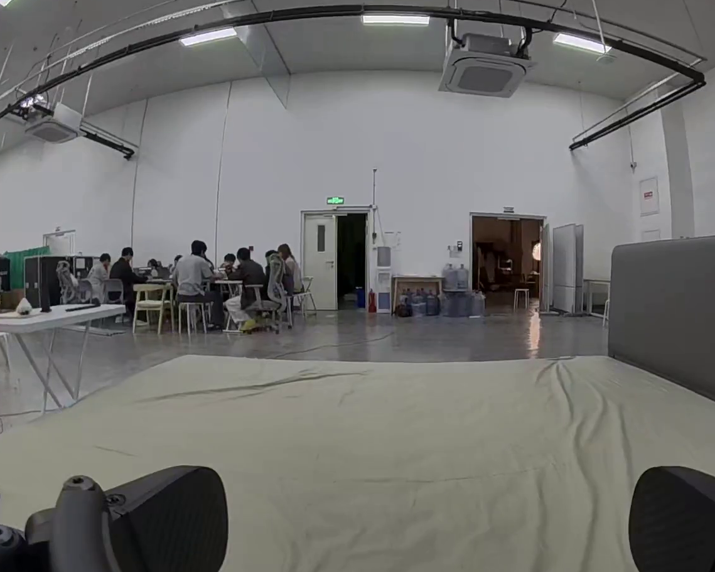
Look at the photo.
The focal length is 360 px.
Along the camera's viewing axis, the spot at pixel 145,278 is 5.30 m out.
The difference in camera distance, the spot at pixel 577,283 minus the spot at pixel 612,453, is 5.33 m.
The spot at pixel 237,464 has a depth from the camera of 0.65 m.
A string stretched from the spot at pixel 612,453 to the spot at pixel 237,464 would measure 0.77 m.
